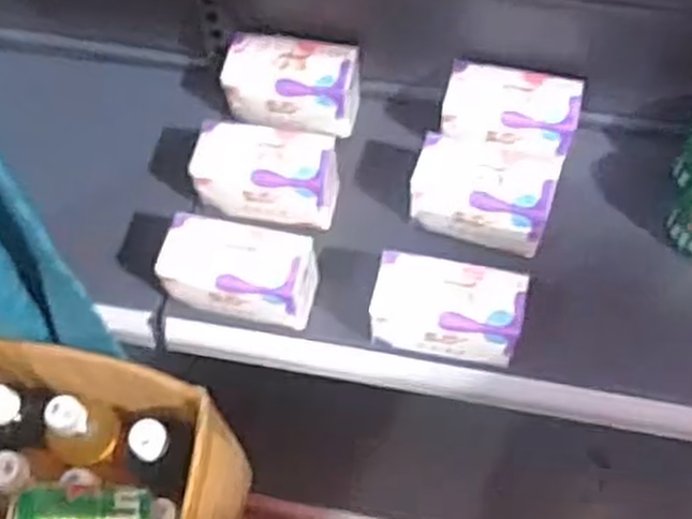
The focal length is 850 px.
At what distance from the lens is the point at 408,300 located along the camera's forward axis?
28.65 inches

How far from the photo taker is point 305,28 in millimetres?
857

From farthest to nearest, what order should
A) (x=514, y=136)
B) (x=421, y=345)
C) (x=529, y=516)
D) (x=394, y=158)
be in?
(x=529, y=516) > (x=394, y=158) > (x=514, y=136) > (x=421, y=345)

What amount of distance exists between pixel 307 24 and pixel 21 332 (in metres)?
0.402

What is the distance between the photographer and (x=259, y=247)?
0.732m

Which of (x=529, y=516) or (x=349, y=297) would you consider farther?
(x=529, y=516)

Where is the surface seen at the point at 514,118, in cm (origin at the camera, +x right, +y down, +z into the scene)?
(16.1, -13.5, 81.1)

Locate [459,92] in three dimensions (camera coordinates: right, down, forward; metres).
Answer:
(0.111, -0.162, 0.824)

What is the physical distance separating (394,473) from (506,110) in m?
0.704

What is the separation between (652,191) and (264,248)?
0.431 meters

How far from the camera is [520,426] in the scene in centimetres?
129.2

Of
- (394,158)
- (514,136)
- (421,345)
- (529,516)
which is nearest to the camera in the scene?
(421,345)

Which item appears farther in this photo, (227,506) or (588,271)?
(588,271)

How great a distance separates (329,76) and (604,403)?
1.387 ft

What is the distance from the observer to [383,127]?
903 mm

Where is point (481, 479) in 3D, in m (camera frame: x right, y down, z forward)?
(0.206, 0.336, 1.292)

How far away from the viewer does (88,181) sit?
859 mm

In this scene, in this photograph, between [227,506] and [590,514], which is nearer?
[227,506]

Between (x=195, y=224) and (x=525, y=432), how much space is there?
734 millimetres

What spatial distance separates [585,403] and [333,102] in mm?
390

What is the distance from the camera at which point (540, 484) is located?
1.296 metres

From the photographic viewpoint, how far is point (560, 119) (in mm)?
807

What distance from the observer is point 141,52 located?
2.885 ft
